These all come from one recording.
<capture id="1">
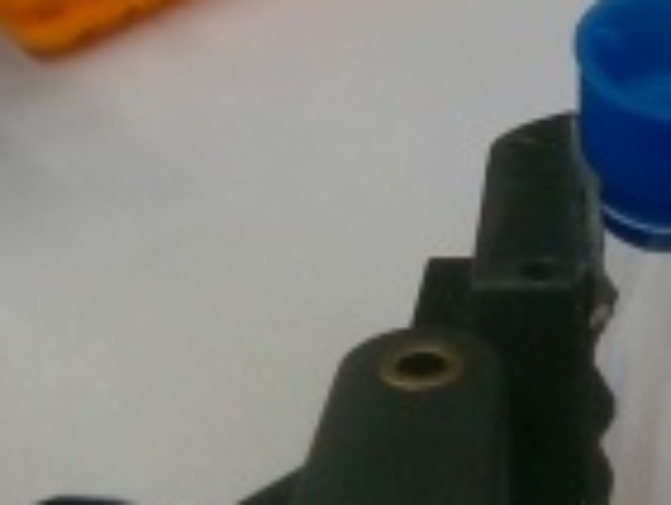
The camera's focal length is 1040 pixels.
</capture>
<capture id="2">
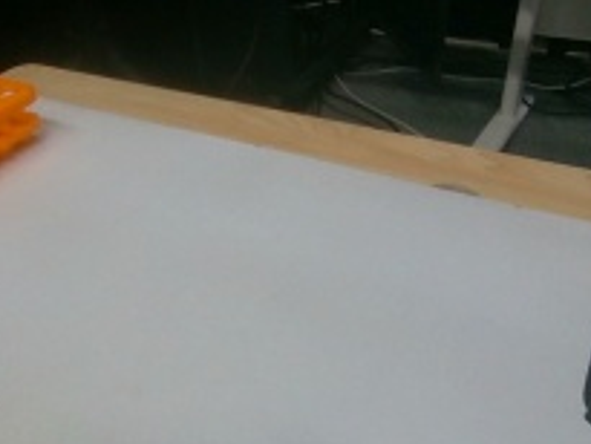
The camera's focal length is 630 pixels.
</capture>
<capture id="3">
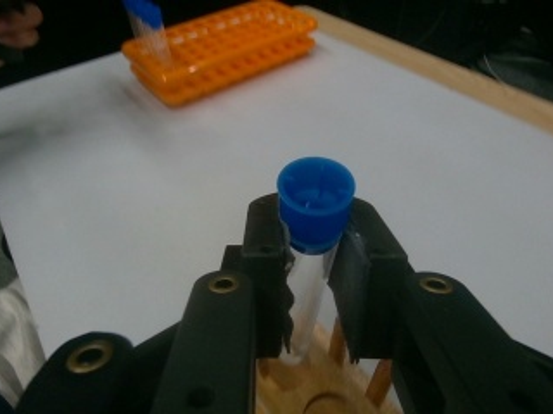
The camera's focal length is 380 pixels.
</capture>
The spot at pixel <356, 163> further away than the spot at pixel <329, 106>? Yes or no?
No
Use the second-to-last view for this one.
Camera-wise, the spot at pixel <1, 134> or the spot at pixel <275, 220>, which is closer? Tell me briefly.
The spot at pixel <275, 220>, I think.
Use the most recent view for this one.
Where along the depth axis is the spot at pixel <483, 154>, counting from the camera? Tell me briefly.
Around 38 cm.
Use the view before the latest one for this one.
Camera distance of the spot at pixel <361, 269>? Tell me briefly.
Maybe 39 cm.
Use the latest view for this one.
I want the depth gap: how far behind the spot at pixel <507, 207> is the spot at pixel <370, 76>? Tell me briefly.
Close to 16 cm.
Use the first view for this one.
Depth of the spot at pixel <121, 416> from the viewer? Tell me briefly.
It's roughly 35 cm from the lens.
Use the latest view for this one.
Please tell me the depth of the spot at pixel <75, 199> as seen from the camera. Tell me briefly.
Around 36 cm.
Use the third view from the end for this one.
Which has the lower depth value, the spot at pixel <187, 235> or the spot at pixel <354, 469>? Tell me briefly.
Pretty sure it's the spot at pixel <354, 469>.
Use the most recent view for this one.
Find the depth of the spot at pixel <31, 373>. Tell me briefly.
Its depth is about 33 cm.
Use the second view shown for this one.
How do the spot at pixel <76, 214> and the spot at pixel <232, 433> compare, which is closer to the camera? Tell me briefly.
The spot at pixel <232, 433>, by the look of it.
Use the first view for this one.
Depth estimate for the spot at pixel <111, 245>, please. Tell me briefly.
The spot at pixel <111, 245> sits about 40 cm away.
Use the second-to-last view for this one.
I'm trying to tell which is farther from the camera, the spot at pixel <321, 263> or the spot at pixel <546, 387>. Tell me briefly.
The spot at pixel <321, 263>, I'd say.
